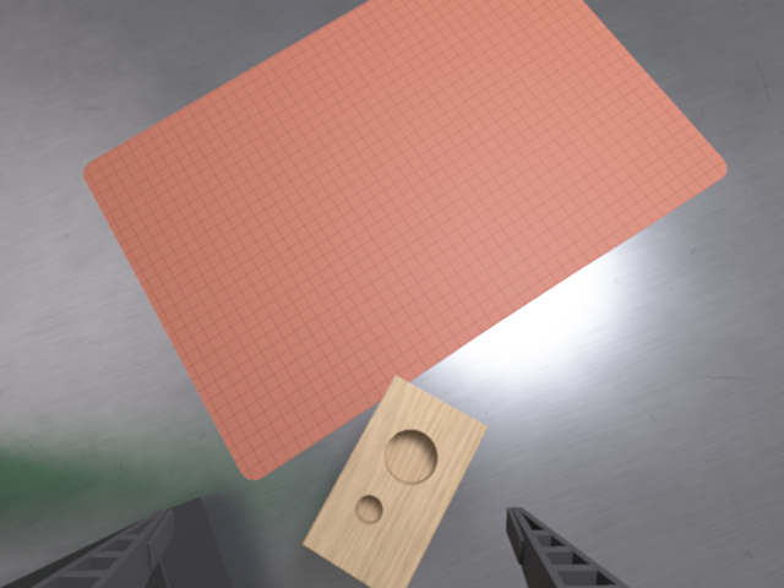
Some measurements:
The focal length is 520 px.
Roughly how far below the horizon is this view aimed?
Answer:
About 77°
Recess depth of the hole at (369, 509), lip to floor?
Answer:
About 0.9 cm
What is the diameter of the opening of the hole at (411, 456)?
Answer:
About 2.5 cm
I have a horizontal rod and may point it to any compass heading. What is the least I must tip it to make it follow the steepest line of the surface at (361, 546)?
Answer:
About 0°
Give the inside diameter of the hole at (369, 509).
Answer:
About 1.3 cm
